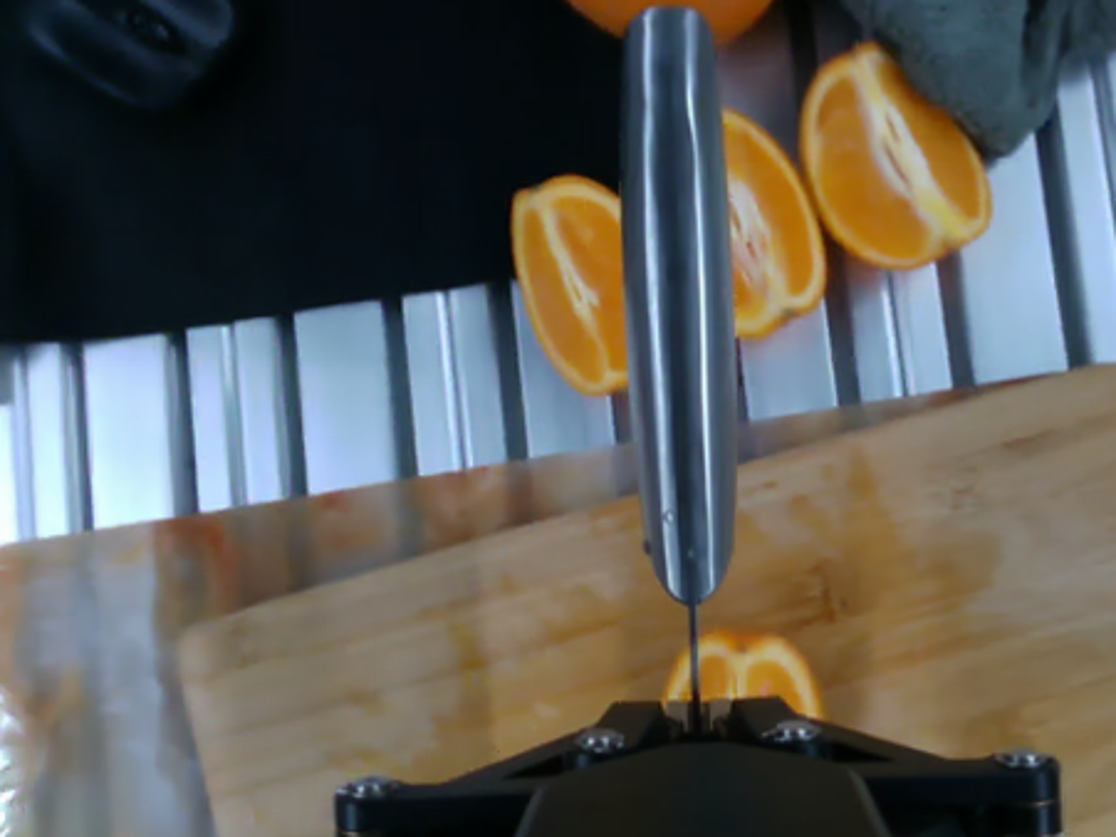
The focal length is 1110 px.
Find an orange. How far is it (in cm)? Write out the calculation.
Position in the image: (892, 162)
Edges: (837, 61), (935, 258)
Size in the image = sqrt((935 - 837)^2 + (258 - 61)^2) = 220 px
Real size: about 7.2 cm
Depth = focal length * real size / size in the image = 1110 * 7.2 / 220 = 36.3 cm
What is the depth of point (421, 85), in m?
0.41
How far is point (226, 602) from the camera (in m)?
0.40
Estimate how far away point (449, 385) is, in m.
0.40
